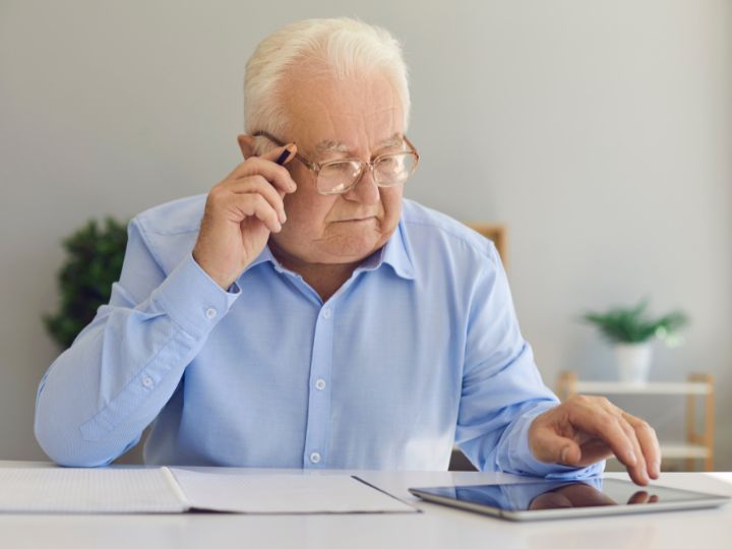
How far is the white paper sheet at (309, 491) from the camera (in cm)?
134.1
